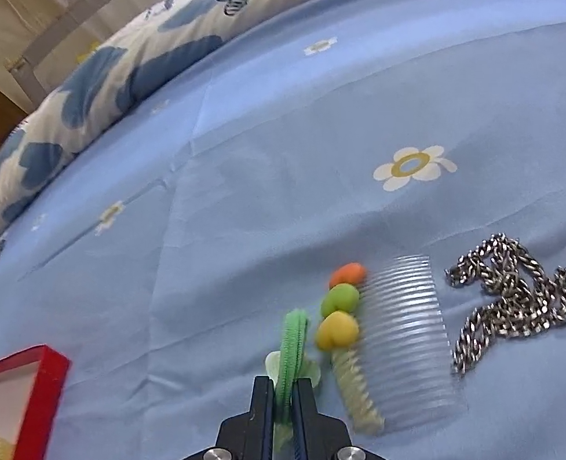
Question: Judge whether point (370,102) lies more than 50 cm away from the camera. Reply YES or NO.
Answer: NO

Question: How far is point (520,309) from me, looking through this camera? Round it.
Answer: Roughly 12 cm.

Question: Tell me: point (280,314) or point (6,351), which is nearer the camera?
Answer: It looks like point (280,314) is nearer.

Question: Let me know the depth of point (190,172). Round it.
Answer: Close to 34 cm.

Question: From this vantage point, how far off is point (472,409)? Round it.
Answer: 10 cm or so.

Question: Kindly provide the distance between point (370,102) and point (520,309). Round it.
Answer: Just about 21 cm.

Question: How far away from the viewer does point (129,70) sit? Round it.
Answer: 67 cm, roughly.

